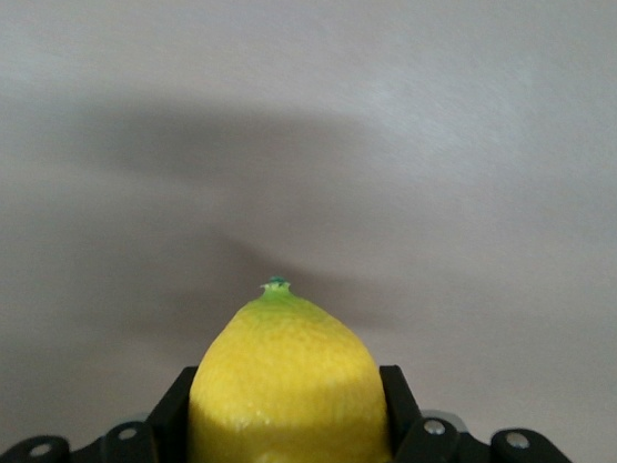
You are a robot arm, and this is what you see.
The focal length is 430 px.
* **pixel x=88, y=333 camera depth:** 226 millimetres
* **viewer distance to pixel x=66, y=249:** 215 millimetres
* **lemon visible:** Yes
